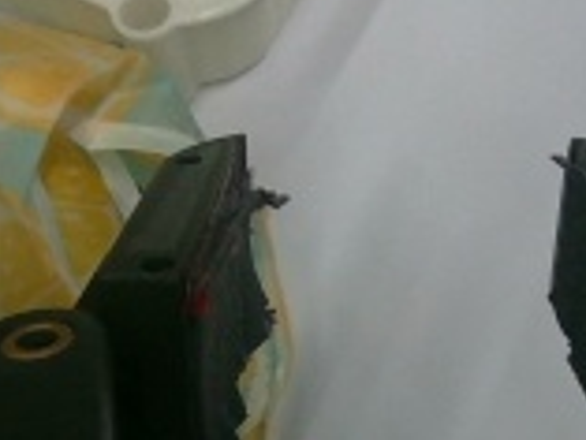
**camera to point (87,438) distance pls
In inches, please. Leave out the unit.**
2.4

**Depth reading at point (195,393), in inches? Leave out the unit.**
3.1

**Length of the straight line joining point (195,393) and point (431,98), in inches? Leave out the unit.**
6.6

